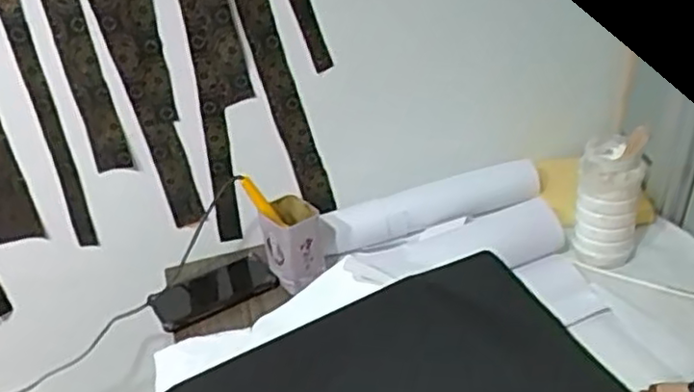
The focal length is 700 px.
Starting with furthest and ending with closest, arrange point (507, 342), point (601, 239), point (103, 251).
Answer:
1. point (103, 251)
2. point (601, 239)
3. point (507, 342)

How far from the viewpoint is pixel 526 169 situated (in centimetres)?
102.2

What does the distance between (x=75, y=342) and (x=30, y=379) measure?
0.312 feet

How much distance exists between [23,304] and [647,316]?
85.4 centimetres

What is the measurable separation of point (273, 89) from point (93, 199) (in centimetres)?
29.4

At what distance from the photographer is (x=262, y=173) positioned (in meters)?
1.012

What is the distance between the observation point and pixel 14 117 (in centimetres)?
89.4

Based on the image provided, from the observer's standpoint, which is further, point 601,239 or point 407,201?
point 407,201

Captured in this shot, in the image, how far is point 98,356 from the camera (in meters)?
1.113

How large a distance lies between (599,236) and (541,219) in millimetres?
87

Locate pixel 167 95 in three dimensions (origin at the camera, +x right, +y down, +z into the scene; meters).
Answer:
(-0.237, -0.133, 0.932)

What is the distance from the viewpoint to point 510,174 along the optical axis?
1024 millimetres

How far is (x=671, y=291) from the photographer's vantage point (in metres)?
0.893

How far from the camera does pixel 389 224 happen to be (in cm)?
101.4

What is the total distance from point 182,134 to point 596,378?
2.351ft

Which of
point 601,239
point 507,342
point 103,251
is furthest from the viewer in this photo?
point 103,251

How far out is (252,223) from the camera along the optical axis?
1043 millimetres

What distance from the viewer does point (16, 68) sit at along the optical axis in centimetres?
87.2

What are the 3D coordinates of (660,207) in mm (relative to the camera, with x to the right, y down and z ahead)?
(434, 16, 975)

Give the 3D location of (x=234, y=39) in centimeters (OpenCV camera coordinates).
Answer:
(-14.2, -19.7, 88.7)

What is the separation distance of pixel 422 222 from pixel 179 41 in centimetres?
42.2

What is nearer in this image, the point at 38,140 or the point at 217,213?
the point at 38,140

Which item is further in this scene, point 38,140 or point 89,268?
point 89,268
